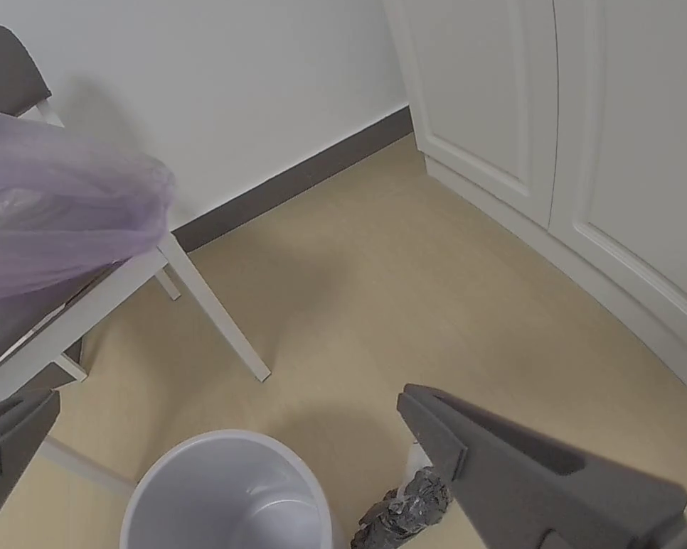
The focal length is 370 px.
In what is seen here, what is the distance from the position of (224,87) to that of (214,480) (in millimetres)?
817

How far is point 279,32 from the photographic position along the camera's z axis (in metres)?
0.768

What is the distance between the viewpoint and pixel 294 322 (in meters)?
0.781

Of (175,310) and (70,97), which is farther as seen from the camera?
(175,310)

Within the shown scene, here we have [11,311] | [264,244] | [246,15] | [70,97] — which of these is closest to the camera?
[11,311]

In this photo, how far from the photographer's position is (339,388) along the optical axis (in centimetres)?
66.5

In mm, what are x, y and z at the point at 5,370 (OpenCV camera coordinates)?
(-388, 137, 317)

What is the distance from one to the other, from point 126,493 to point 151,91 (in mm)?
860

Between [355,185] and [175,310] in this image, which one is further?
[355,185]

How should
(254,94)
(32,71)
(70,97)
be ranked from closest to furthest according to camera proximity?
(32,71) → (70,97) → (254,94)

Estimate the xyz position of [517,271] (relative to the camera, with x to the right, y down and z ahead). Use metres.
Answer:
(0.343, 0.002, 0.735)

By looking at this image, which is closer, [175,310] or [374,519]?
[374,519]

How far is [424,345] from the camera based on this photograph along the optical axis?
0.685 metres

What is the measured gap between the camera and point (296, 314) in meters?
0.791

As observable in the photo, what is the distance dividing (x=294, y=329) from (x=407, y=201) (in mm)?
432

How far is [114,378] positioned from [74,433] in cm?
16.2

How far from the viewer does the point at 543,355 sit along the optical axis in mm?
618

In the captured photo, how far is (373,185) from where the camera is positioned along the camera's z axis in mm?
1017

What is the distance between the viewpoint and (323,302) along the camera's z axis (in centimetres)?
79.6

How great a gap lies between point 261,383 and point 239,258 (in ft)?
1.236

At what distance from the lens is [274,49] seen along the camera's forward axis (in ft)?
2.586

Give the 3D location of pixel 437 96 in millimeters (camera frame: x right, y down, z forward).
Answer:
(209, -351, 720)

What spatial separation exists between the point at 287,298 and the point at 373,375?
0.873ft
